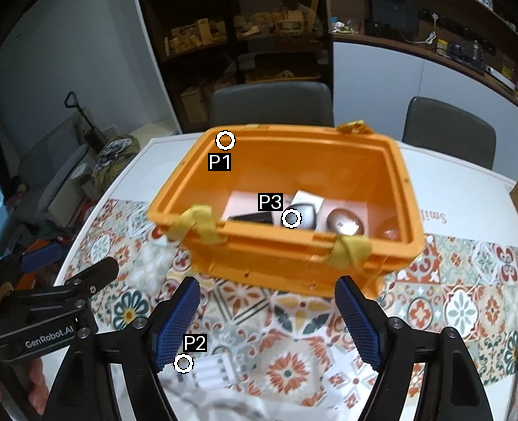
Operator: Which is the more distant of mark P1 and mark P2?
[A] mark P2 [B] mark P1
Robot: B
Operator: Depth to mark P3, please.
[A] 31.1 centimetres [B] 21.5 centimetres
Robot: A
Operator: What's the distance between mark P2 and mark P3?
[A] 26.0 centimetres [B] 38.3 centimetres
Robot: A
